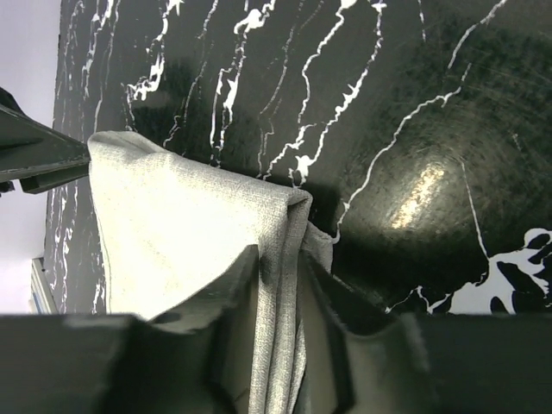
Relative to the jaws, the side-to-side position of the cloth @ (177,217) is 2.4 inches to the left.
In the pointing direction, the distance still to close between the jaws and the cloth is 1.9 inches.
